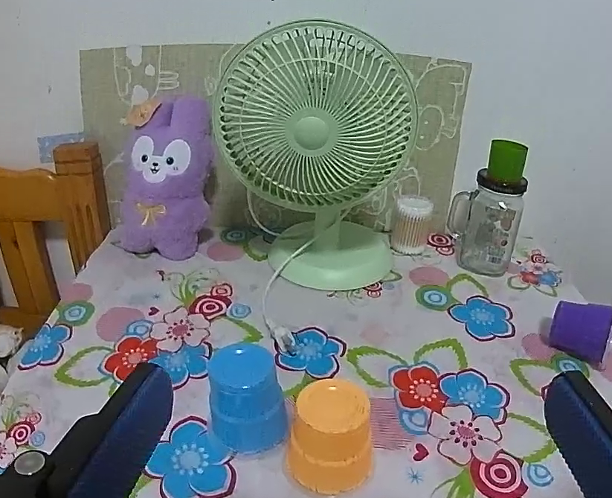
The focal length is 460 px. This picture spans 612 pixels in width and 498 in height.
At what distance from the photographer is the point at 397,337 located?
50.2 cm

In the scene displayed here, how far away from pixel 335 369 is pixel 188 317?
186 mm

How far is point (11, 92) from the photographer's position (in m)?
0.62

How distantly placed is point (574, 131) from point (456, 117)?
22.3 cm

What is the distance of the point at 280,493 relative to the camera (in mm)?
326

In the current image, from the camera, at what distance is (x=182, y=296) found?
56.3 cm

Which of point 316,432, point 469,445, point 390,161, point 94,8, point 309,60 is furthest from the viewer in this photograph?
point 94,8

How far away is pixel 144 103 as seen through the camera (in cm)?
63.0

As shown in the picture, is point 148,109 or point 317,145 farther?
point 148,109

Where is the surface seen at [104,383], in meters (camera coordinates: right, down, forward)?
(-0.207, 0.136, 0.420)

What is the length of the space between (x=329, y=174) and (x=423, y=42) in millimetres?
295

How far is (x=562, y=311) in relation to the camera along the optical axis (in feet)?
1.51

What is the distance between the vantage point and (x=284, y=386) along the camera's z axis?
43.4 centimetres

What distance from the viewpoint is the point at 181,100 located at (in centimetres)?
62.5

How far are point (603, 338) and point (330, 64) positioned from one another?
41.3cm

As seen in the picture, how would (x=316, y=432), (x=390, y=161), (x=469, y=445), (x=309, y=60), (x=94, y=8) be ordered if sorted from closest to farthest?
(x=316, y=432) → (x=469, y=445) → (x=309, y=60) → (x=390, y=161) → (x=94, y=8)

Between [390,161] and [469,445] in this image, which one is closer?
[469,445]

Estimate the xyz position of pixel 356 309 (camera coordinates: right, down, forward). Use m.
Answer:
(0.061, 0.074, 0.552)

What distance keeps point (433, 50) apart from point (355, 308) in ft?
1.28

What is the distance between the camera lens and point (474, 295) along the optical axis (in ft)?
1.90

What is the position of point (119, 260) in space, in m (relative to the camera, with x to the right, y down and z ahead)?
(-0.271, 0.018, 0.624)

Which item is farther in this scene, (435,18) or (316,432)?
(435,18)

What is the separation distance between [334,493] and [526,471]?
16.7 cm
